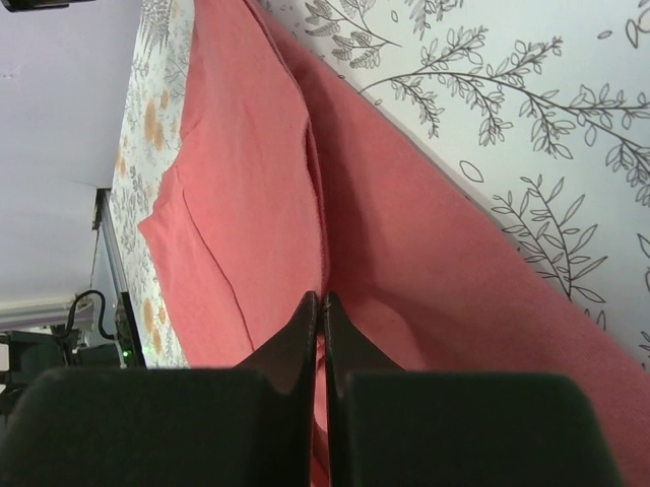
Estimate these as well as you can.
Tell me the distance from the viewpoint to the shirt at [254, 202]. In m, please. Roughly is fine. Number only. 0.24
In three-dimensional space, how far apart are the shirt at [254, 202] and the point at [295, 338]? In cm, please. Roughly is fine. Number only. 15
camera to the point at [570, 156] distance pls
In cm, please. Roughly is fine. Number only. 11
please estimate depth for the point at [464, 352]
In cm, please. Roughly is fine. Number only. 13
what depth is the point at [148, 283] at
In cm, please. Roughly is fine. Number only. 46
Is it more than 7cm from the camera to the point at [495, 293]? Yep.
